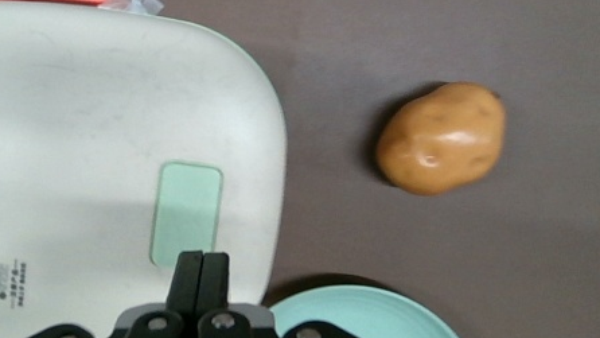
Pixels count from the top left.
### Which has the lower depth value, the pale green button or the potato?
the pale green button

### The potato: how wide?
roughly 64 millimetres

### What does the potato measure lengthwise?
roughly 90 millimetres

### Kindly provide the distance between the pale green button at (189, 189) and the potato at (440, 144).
roughly 195 millimetres

